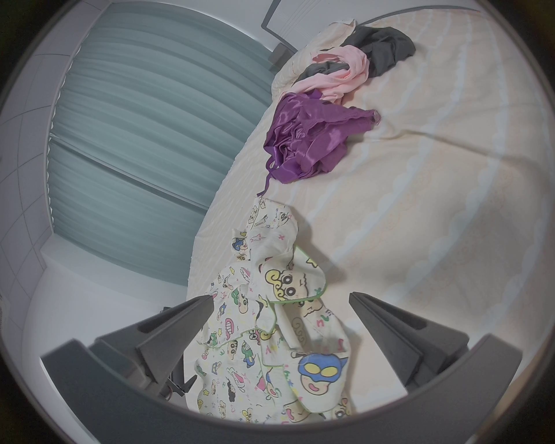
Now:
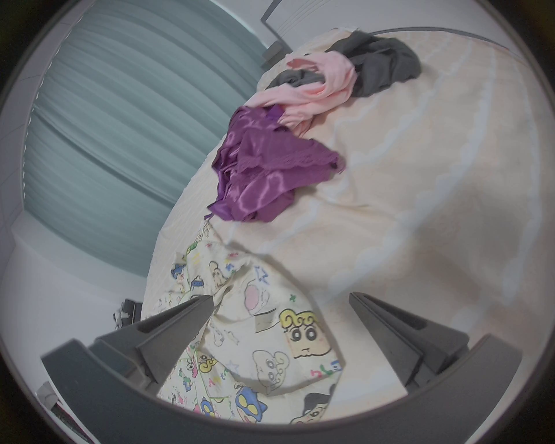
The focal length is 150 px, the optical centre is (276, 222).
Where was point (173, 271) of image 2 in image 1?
[234, 245]
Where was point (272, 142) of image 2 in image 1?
[324, 110]
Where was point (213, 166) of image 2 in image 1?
[266, 145]
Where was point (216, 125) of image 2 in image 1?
[236, 129]
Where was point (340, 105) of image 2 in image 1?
[362, 84]
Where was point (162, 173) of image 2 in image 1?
[191, 181]
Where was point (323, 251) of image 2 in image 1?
[383, 169]
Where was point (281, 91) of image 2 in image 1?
[317, 78]
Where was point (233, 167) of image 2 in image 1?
[287, 140]
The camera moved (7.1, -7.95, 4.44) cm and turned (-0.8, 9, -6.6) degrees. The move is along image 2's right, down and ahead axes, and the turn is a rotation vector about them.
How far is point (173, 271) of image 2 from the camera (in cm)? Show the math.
Match in image 1: (234, 245)
Lens distortion: too large to triangulate
Depth ≈ 29.0 cm
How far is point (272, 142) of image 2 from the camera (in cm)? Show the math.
Match in image 1: (324, 110)
Lens distortion: too large to triangulate
Depth ≈ 16.1 cm
